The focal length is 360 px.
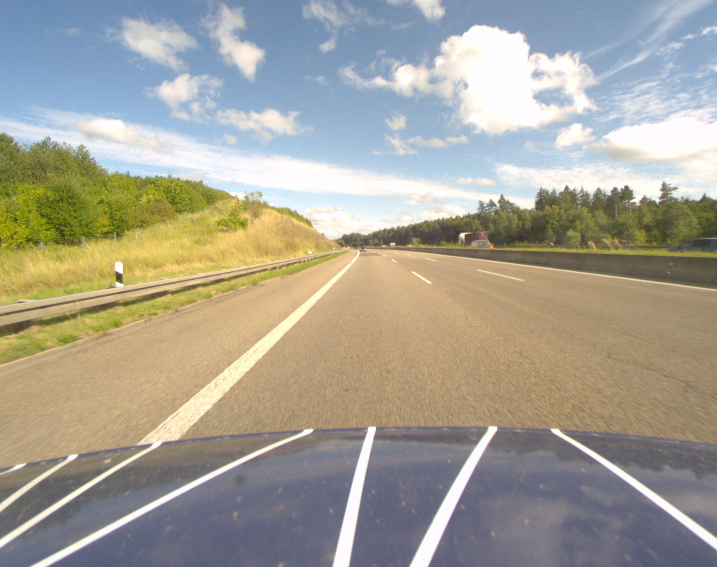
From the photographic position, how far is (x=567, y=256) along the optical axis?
752 inches

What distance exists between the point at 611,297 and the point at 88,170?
77637mm

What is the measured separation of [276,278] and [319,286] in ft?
14.6

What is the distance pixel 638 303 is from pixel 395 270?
13.5 meters

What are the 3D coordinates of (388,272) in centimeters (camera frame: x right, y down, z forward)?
(174, -64, 1992)

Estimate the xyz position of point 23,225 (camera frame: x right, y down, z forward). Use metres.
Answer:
(-19.95, -3.53, 21.95)

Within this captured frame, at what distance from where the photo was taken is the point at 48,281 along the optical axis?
1104 cm

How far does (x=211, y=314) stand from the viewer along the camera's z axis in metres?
9.59

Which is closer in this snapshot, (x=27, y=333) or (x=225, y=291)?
(x=27, y=333)

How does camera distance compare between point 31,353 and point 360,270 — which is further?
point 360,270

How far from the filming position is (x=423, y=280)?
610 inches

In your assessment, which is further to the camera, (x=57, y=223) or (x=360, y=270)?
(x=57, y=223)

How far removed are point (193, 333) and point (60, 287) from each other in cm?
646

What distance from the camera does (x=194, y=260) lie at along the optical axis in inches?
738

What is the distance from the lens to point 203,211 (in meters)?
56.5

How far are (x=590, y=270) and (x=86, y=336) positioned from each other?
1901 centimetres

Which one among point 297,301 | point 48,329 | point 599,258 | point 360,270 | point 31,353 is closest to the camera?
point 31,353

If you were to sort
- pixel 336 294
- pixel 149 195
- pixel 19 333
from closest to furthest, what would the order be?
1. pixel 19 333
2. pixel 336 294
3. pixel 149 195

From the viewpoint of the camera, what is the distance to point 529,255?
23.7 m

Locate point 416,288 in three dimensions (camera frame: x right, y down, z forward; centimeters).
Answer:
(213, 14, 1297)

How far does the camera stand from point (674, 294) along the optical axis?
965cm

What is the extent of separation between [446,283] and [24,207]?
1096 inches

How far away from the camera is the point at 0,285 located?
978cm
